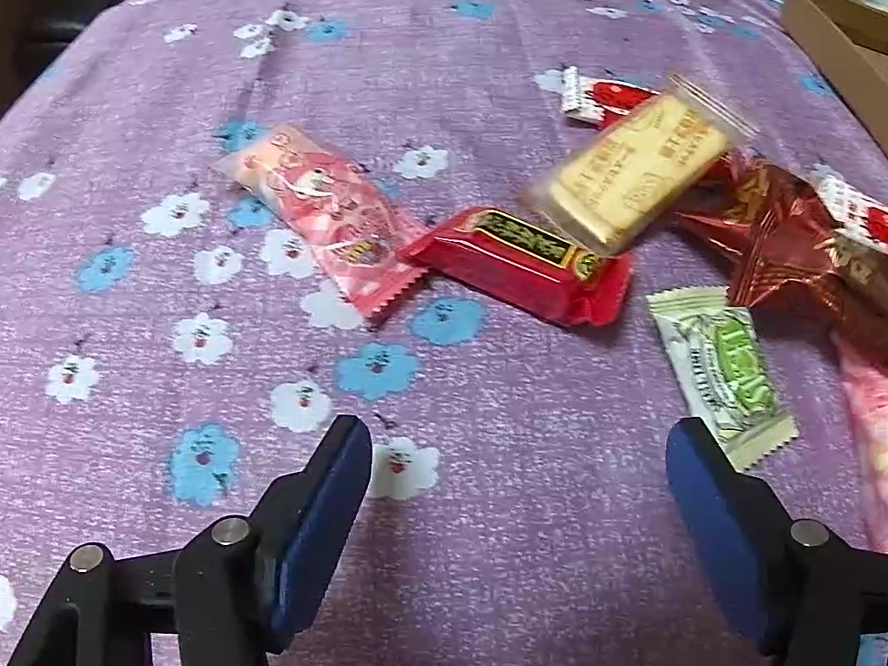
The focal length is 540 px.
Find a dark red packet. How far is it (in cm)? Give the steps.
Location: (514, 260)
Edges: (429, 231), (622, 299)
Size in the image = sqrt((622 - 429)^2 + (299 - 231)^2) = 205 px
Actual size ≈ 6.1 cm
Distance from the camera = focal length * actual size / size in the image = 540 * 6.1 / 205 = 16.1 cm
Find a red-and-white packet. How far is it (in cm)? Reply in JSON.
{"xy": [315, 190], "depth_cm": 15.8}
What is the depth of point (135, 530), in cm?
10.2
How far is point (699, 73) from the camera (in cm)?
27.3
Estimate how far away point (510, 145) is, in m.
0.214
